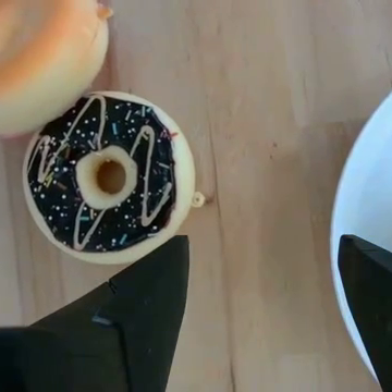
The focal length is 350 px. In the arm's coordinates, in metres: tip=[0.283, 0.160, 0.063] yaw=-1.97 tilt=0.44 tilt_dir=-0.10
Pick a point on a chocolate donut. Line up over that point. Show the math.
Chocolate donut: at (109, 176)
Where the gripper would land: (278, 238)
Gap right in the picture ≈ -0.083 m
Gap up in the picture ≈ 0.031 m
Picture right, in the arm's axes = (cos(yaw), sin(yaw)) = (cos(-1.97), sin(-1.97)) = (-0.389, -0.921)
Picture up, in the arm's axes = (-sin(yaw), cos(yaw)) = (0.921, -0.389)
Move = gap right × picture right + gap up × picture up = -0.083 × (-0.389, -0.921) + 0.031 × (0.921, -0.389) = (0.061, 0.064) m
Target = tip + move = (0.283, 0.160) + (0.061, 0.064) = (0.344, 0.224) m
Length of the move = √(0.061² + 0.064²) = 0.088 m
Already lined up (within 0.02 m)? 0.088 ≥ 0.02, so no
